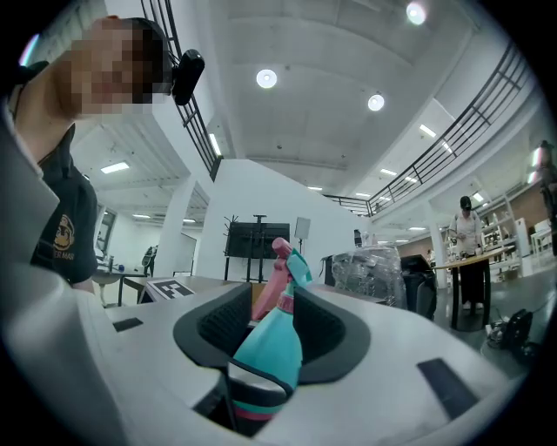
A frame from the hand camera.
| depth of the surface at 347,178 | 491 centimetres. |
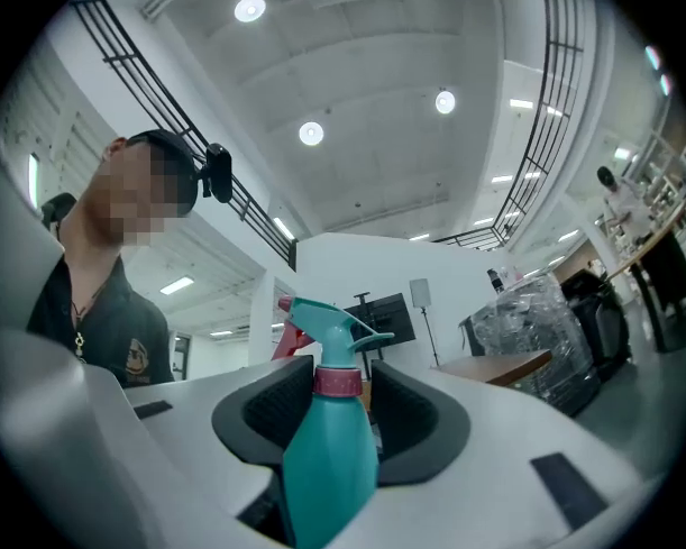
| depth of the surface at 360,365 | 208 centimetres. |
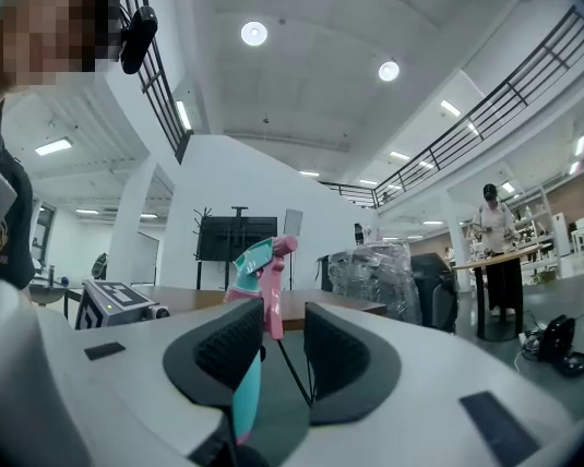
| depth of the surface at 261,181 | 265 centimetres. |
